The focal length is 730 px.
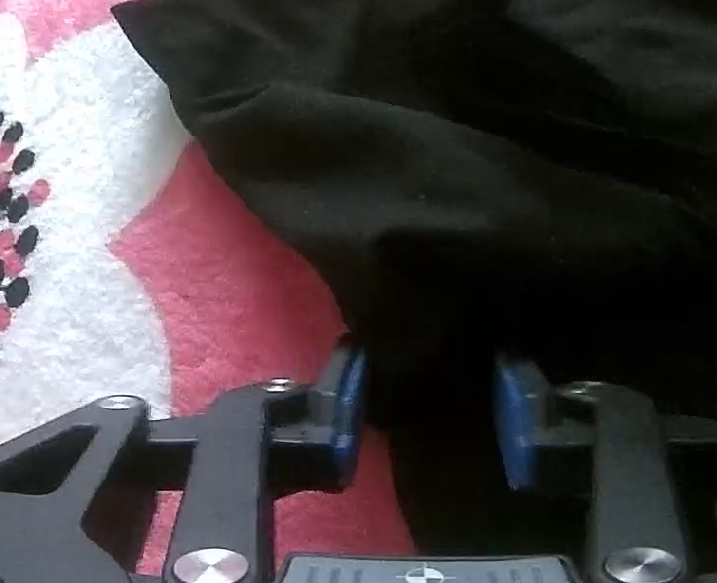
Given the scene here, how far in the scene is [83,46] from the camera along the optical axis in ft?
0.851

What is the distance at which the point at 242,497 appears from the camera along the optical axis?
7.8 centimetres

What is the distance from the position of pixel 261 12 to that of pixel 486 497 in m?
0.162

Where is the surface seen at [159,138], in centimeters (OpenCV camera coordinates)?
(-6.4, -4.7, 22.5)

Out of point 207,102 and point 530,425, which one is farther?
point 207,102

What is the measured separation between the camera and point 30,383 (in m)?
0.192

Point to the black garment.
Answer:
(523, 130)

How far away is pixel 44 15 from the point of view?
278 mm

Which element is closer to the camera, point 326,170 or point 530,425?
point 530,425

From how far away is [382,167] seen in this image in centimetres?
16.0

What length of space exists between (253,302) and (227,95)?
62mm

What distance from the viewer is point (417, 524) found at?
14.8 centimetres

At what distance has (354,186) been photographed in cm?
16.0

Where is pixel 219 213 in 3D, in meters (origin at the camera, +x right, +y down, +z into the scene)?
(-0.039, -0.022, 0.204)

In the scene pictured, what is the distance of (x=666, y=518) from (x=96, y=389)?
15.4 centimetres

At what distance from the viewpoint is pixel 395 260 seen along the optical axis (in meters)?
0.153

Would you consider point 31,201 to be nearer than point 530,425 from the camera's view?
No

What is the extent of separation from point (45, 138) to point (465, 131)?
156 millimetres
